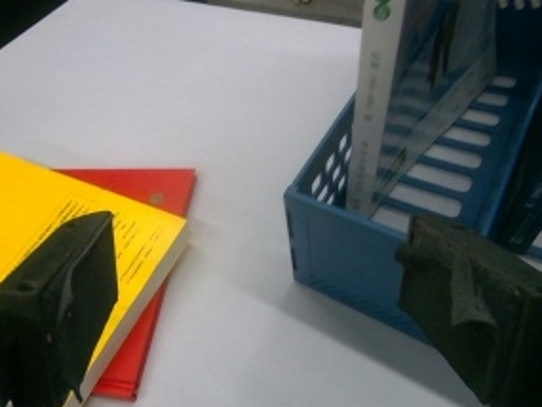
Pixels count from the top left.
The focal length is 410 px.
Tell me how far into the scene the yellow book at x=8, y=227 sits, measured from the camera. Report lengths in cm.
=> 28.6cm, roughly.
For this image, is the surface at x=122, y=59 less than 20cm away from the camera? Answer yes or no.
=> No.
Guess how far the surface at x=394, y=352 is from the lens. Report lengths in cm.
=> 23.9cm.
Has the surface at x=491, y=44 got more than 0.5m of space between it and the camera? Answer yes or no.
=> No.
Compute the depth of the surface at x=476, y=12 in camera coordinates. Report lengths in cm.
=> 30.2cm or so.
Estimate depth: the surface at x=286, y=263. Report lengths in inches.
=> About 11.0in from the camera.
